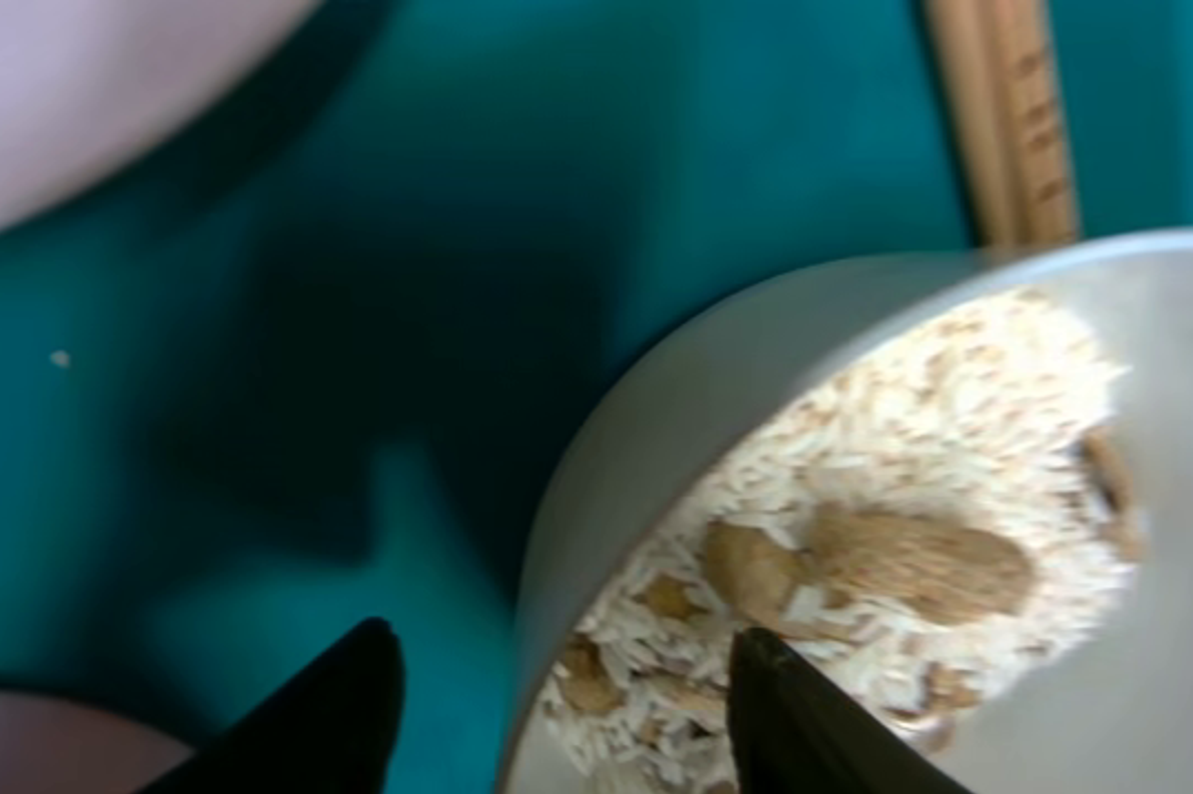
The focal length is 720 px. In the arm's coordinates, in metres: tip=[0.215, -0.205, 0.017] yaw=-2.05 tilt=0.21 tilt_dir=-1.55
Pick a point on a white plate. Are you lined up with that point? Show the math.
White plate: at (21, 92)
Going straight down, the gripper lands at: (537, 570)
Offset right in the picture ≈ -0.053 m
Offset up in the picture ≈ 0.068 m
Picture right, in the arm's axes = (cos(yaw), sin(yaw)) = (cos(-2.05), sin(-2.05)) = (-0.461, -0.887)
Picture up, in the arm's axes = (-sin(yaw), cos(yaw)) = (0.887, -0.461)
Move = offset right × picture right + offset up × picture up = -0.053 × (-0.461, -0.887) + 0.068 × (0.887, -0.461) = (0.085, 0.016) m
Target = tip + move = (0.215, -0.205) + (0.085, 0.016) = (0.300, -0.189) m
Distance to move = √(0.085² + 0.016²) = 0.086 m
Lined up (within 0.02 m)? 0.086 ≥ 0.02, so no
